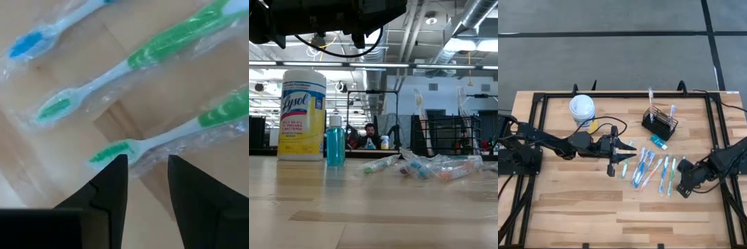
The in-plane displacement between the gripper axis and the green toothbrush at pixel (x=237, y=107) amounts to 4.4 cm right and 2.5 cm up.
The axial distance from the jaws to the green toothbrush at pixel (x=237, y=107) is 1.0 cm.
